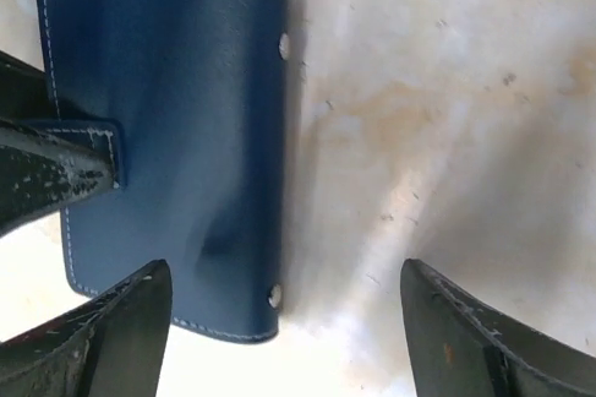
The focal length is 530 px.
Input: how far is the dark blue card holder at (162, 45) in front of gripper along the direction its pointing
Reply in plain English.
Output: The forward offset of the dark blue card holder from the gripper's fingertips along the approach axis is 4.2 centimetres.
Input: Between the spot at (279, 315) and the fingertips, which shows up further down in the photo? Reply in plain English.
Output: The spot at (279, 315) is further down in the photo.
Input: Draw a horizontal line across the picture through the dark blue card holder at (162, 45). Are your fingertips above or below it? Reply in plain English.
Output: The fingertips appear below the dark blue card holder at (162, 45) in the picture.
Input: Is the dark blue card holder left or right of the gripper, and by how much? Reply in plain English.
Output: Centering the tool tip on the dark blue card holder calls for a sideways translation of 3.3 centimetres to the left.
